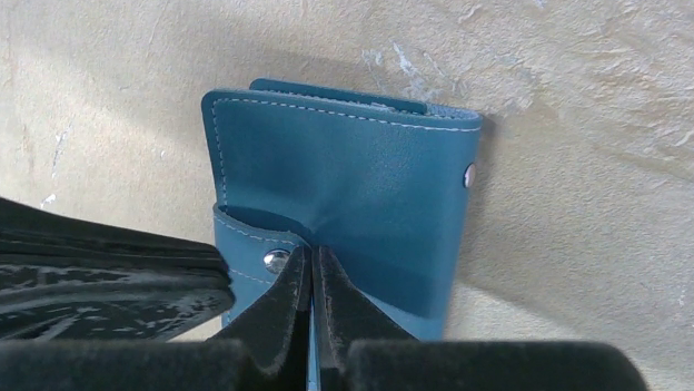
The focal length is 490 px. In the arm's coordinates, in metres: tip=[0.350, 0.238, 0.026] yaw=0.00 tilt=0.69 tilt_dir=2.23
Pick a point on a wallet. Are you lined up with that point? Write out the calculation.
Wallet: at (341, 164)
Spot straight below the gripper: (337, 232)
Offset right in the picture ≈ 0.009 m
Offset up in the picture ≈ 0.030 m
Picture right, in the arm's axes = (cos(yaw), sin(yaw)) = (cos(0.00), sin(0.00)) = (1.000, 0.000)
Picture up, in the arm's axes = (-sin(yaw), cos(yaw)) = (0.000, 1.000)
Move = offset right × picture right + offset up × picture up = 0.009 × (1.000, 0.000) + 0.030 × (0.000, 1.000) = (0.009, 0.030) m
New position = tip + move = (0.350, 0.238) + (0.009, 0.030) = (0.359, 0.268) m
Length of the move = √(0.009² + 0.030²) = 0.031 m
Lined up (within 0.02 m)? 0.031 ≥ 0.02, so no
